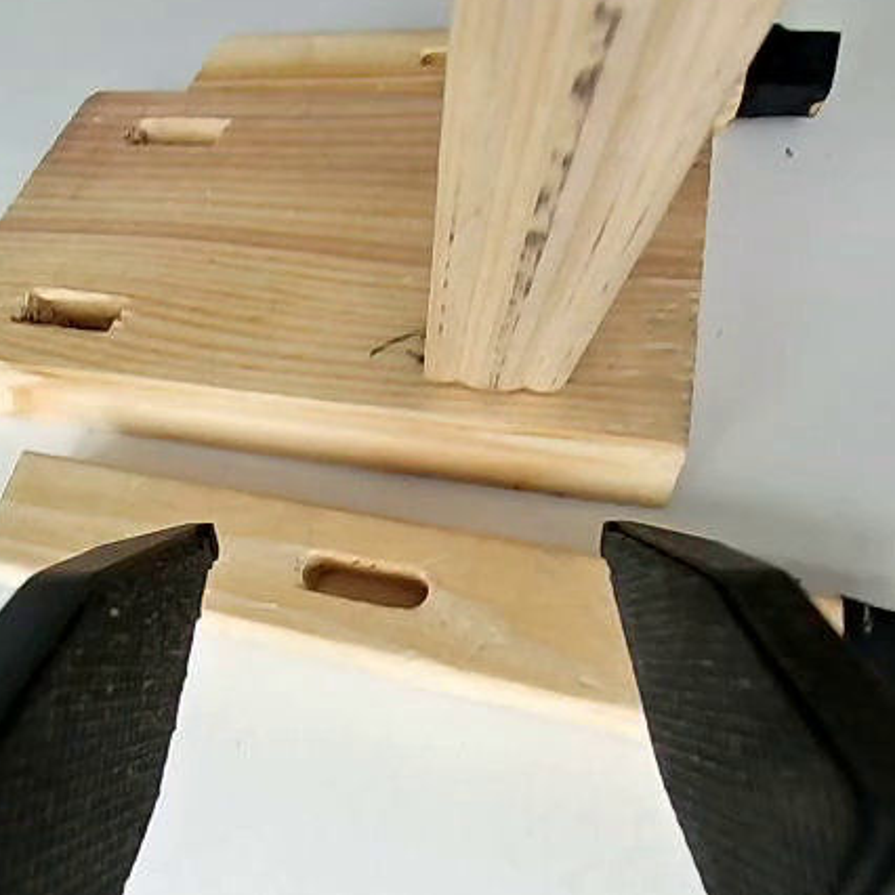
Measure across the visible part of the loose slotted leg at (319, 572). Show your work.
Real size: about 3.6 cm
Endpoints: (304, 648), (333, 508)
Apparent size = sqrt((333 - 304)^2 + (648 - 508)^2) = 143 px
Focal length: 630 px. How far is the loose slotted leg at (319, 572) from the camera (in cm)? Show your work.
Distance = focal length * real size / apparent size = 630 * 3.6 / 143 = 15.9 cm
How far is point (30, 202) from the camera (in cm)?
22.3
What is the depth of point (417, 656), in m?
0.14
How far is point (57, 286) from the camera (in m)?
0.20
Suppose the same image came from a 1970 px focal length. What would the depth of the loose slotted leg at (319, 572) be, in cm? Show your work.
Distance = focal length * real size / apparent size = 1970 * 3.6 / 143 = 49.6 cm
